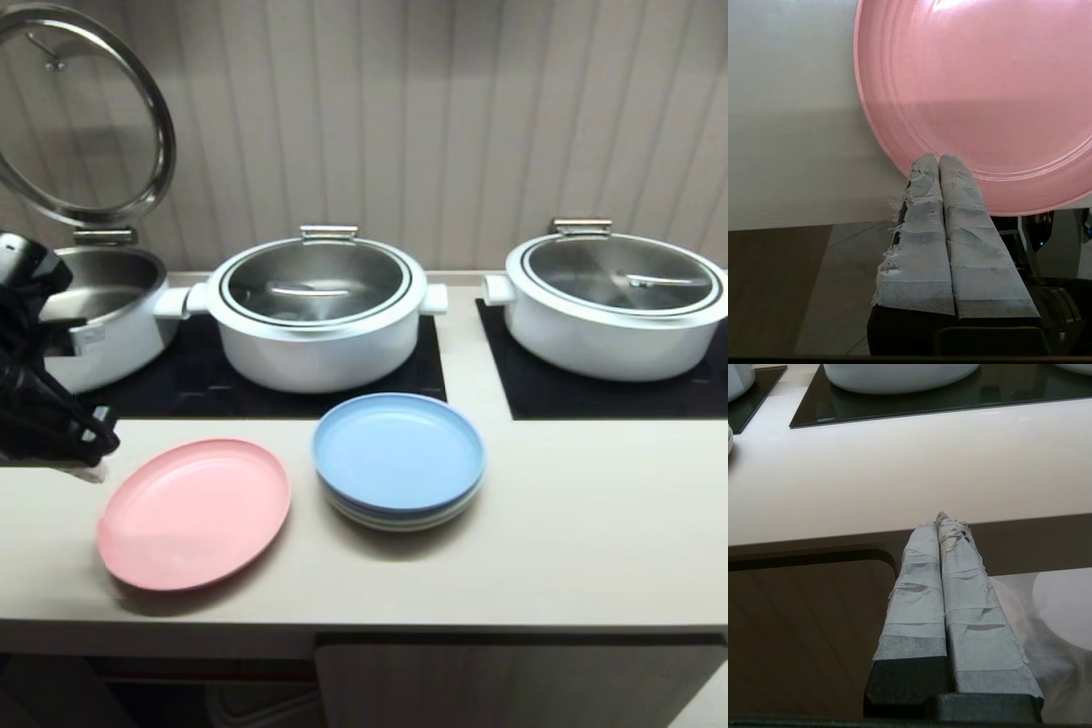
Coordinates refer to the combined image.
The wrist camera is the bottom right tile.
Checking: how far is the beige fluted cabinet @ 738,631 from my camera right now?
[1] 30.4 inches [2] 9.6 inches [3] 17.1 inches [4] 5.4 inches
3
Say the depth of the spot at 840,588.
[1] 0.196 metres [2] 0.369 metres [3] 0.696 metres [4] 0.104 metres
2
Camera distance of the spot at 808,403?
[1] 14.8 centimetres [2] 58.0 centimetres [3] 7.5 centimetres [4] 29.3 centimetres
2
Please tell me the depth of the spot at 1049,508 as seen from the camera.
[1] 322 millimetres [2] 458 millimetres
1
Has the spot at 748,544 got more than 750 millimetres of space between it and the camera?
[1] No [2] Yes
1
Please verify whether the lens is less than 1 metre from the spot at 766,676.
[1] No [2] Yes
2
